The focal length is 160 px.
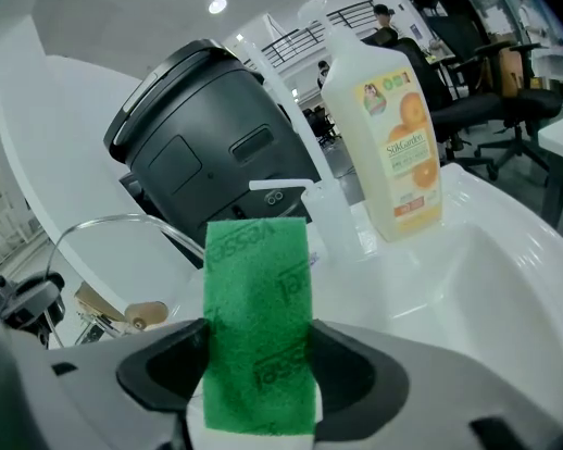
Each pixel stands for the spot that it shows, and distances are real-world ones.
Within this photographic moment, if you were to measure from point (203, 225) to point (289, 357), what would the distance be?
0.50 meters

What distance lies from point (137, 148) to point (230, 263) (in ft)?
1.85

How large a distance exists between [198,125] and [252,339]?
499 millimetres

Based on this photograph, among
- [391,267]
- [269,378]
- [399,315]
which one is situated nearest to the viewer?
[269,378]

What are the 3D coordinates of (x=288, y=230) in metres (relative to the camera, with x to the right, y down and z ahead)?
(0.005, 0.004, 0.104)

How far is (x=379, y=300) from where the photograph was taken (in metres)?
0.19

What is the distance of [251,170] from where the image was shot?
17.52 inches

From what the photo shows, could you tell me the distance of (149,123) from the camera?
34.6cm

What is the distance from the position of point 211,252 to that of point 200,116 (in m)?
0.45

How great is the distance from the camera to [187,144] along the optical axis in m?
0.40

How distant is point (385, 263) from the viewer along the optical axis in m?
0.22

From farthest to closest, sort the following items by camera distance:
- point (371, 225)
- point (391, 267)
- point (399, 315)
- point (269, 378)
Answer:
point (371, 225)
point (391, 267)
point (399, 315)
point (269, 378)

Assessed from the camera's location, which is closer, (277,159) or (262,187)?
(262,187)

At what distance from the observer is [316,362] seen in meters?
0.07

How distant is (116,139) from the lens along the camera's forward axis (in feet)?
1.06

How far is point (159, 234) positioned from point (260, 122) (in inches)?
17.97

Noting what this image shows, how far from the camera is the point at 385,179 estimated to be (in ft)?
0.56

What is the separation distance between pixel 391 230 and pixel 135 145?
26.37 inches

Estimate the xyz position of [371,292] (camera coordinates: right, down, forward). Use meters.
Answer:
(0.124, 0.089, 0.203)

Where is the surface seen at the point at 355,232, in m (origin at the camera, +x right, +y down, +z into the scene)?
(0.109, 0.009, 0.235)

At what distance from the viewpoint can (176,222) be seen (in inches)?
19.96

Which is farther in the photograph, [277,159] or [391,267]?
[277,159]

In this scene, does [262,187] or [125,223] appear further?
[125,223]
